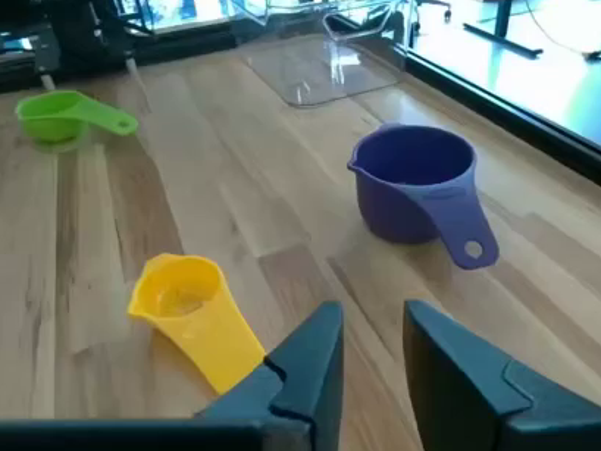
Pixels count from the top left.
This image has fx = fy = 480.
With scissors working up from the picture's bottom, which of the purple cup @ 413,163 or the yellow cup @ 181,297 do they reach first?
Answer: the yellow cup
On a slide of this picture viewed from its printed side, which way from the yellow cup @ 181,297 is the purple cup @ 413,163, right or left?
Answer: right
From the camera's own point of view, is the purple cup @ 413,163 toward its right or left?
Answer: right
